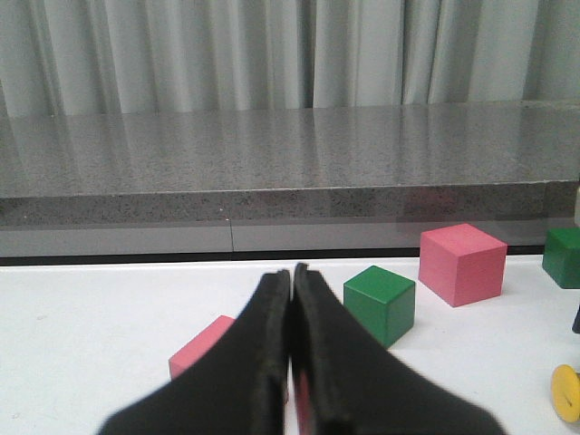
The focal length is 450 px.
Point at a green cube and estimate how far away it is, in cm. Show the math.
Position in the image: (379, 296)
Opposite edges: (360, 273), (410, 327)
Apparent size = √((410 − 360)² + (327 − 273)²) = 74 px
True size ≈ 6.7 cm
Depth = focal length × true size / apparent size = 450 × 6.7 / 74 = 40.7 cm
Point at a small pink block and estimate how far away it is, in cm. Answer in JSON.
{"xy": [462, 263], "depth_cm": 44.1}
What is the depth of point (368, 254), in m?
0.570
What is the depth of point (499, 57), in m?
1.025
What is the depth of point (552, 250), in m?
0.500
